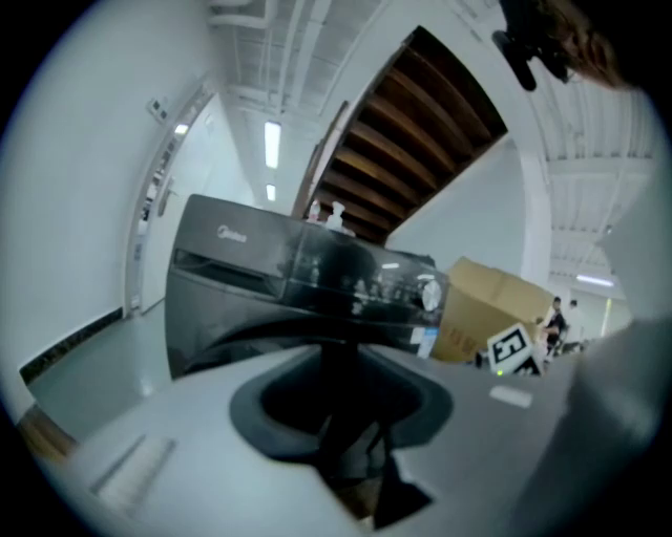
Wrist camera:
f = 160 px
Say the depth of the spot at pixel 231,244. Answer in centimetres. Leave out the unit.
=> 20.5
Estimate depth: the spot at pixel 398,242. Answer in centimetres. Leave out the unit.
=> 214.3
Tell me if the spot at pixel 271,252 is nearer to the camera than 10 centimeters. Reply YES or NO.
=> NO
Out of the spot at pixel 371,244 and the spot at pixel 397,189, which is closer in?
=> spot at pixel 371,244
